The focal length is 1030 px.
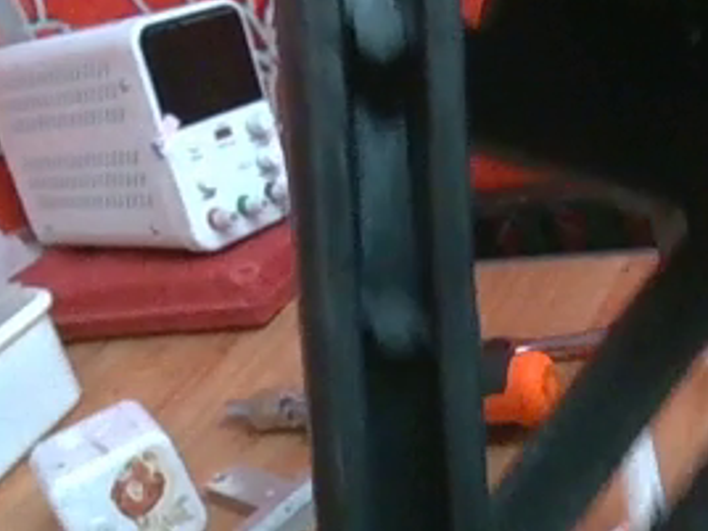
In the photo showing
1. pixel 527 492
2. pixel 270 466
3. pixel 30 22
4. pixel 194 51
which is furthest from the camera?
pixel 30 22

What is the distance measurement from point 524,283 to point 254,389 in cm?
16.9

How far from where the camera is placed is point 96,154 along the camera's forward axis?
0.697m

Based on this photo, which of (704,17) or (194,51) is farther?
(194,51)

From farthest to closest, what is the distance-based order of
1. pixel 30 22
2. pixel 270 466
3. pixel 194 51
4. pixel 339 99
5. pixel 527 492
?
1. pixel 30 22
2. pixel 194 51
3. pixel 270 466
4. pixel 527 492
5. pixel 339 99

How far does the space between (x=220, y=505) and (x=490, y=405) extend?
0.142m

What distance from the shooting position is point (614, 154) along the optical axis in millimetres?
118

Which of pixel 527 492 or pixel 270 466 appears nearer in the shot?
pixel 527 492

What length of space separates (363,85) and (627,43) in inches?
2.87

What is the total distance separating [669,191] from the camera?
0.117 metres

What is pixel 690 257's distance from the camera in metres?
0.116

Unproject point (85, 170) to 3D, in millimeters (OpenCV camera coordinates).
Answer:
(-177, -62, 716)

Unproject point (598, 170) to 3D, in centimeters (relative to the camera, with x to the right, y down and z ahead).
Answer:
(2.8, -1.1, 11.8)

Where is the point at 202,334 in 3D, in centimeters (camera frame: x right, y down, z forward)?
(-9.8, 4.6, 68.4)

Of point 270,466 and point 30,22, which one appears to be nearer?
point 270,466

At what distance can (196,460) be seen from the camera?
0.541 m

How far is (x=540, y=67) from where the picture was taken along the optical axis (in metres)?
0.119

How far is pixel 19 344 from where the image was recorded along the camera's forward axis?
1.967 ft

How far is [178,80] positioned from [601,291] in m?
0.285

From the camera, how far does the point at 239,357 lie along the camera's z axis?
63.5cm

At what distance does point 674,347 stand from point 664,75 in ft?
0.104

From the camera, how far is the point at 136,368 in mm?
667

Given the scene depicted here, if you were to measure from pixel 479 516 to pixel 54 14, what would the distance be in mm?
824
